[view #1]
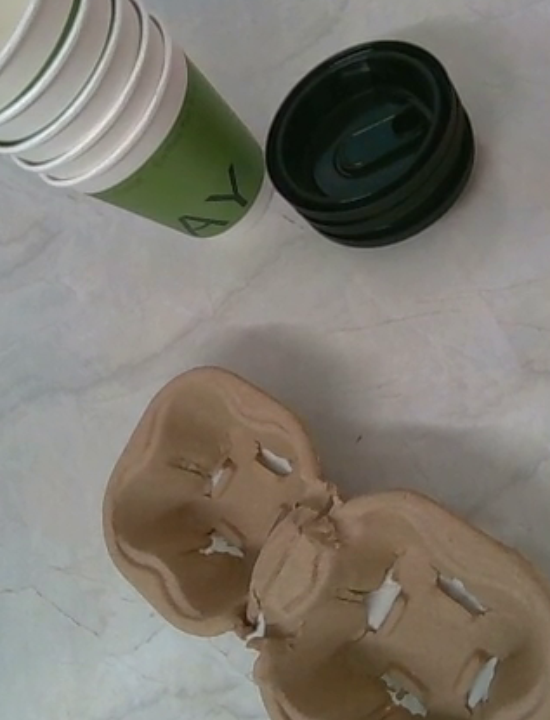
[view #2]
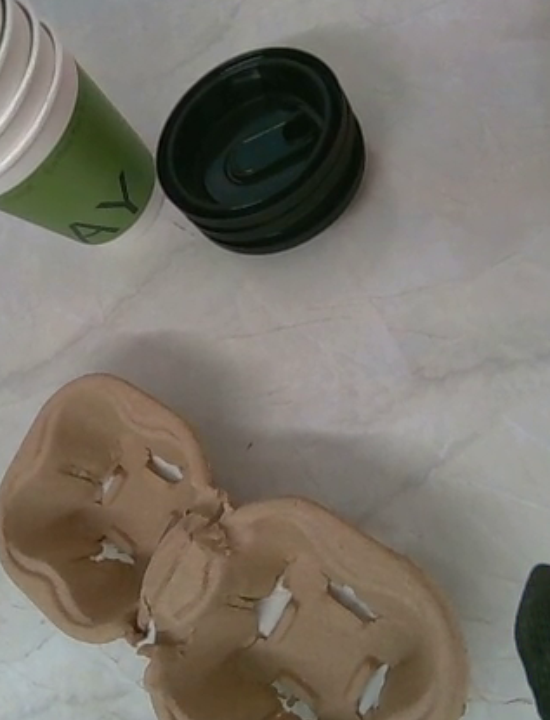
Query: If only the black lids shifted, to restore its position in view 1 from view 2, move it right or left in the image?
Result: right
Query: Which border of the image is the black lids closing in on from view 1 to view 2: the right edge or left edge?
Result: left edge
